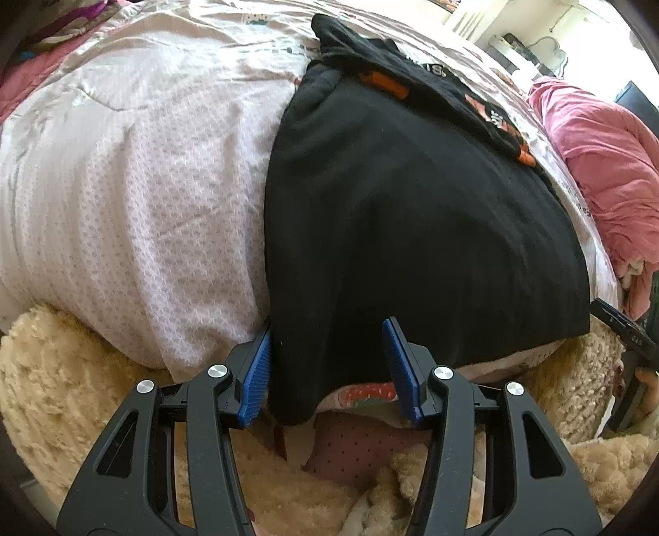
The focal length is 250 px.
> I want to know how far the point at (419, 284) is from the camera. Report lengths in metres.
0.128
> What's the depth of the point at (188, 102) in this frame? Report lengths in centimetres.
12.4
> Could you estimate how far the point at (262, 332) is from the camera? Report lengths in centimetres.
10.2
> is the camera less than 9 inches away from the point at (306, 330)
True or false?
True.
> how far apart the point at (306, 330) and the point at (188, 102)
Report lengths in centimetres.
16.0
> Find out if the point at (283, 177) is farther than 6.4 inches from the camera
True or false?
False.
